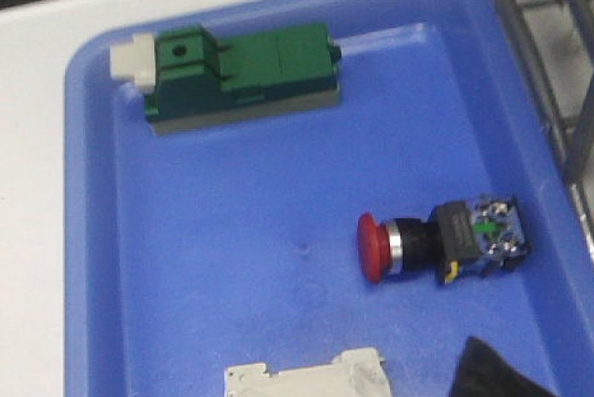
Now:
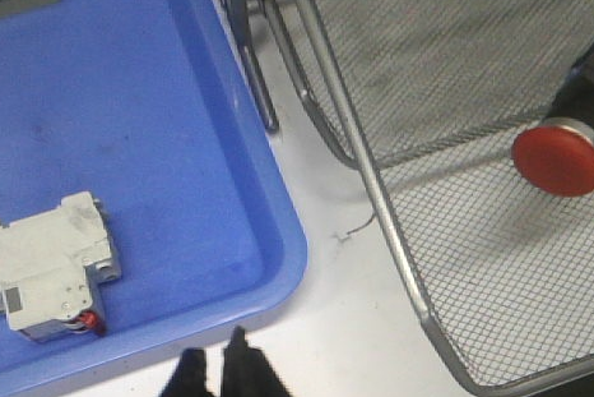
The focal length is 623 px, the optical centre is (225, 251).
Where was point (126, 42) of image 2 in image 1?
[413, 154]
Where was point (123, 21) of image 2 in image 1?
[410, 128]
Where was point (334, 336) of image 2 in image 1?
out of view
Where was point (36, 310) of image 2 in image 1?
out of view
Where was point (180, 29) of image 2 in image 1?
[483, 146]
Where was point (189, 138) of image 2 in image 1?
[487, 282]
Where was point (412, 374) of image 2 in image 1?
out of view
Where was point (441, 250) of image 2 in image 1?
out of view
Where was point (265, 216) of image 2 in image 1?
out of view
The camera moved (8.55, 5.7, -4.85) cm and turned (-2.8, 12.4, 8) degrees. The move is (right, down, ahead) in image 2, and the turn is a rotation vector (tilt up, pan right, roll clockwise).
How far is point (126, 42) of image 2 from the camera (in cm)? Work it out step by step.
Match in image 1: (413, 154)
Lens distortion: small
Corrected for the turn = (413, 154) rotated by (2.8, -12.4, -8) degrees = (258, 111)
Parallax in x = 258 - 126 = 132 px
Pixels from centre = 258 - 225 = 33 px
Depth = (focal length * move right - pixels from centre * move ahead) / parallax = (623 * 8.55 - 33 * (-4.85)) / 132 = (5326.65 - (-160.05)) / 132 = 5486.7 / 132 = 41.6 cm
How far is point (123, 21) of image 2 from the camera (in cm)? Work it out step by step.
Match in image 1: (410, 128)
Lens distortion: small
Corrected for the turn = (410, 128) rotated by (2.8, -12.4, -8) degrees = (251, 86)
Parallax in x = 251 - 123 = 128 px
Pixels from centre = 251 - 225 = 26 px
Depth = (focal length * move right - pixels from centre * move ahead) / parallax = (623 * 8.55 - 26 * (-4.85)) / 128 = (5326.65 - (-126.1)) / 128 = 5452.75 / 128 = 42.6 cm
